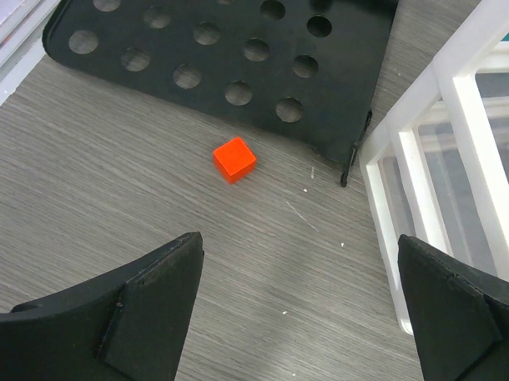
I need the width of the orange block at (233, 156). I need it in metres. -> 0.028 metres
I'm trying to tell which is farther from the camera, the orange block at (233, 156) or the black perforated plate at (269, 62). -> the black perforated plate
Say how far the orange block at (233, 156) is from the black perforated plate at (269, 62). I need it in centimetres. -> 10.3 centimetres
